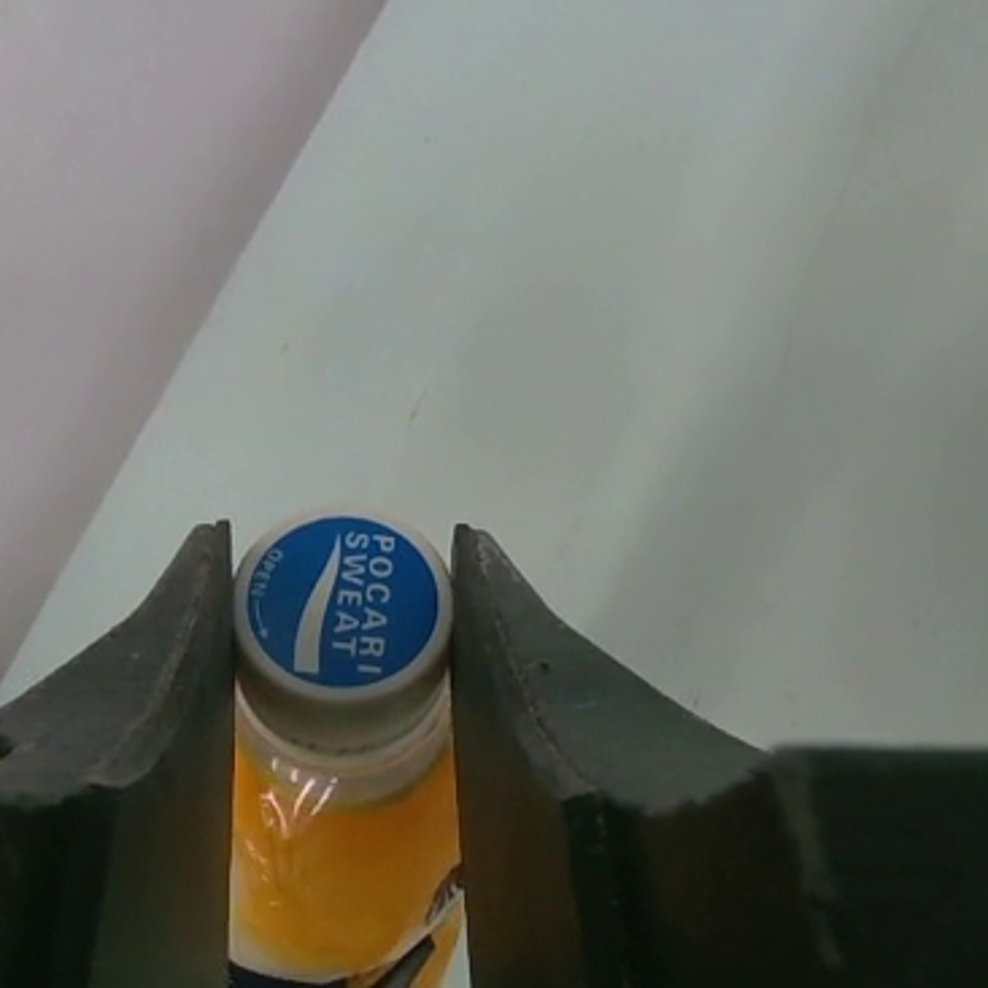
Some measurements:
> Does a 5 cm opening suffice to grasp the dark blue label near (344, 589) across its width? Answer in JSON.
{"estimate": true}
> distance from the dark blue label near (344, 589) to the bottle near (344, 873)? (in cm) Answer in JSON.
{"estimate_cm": 4.3}
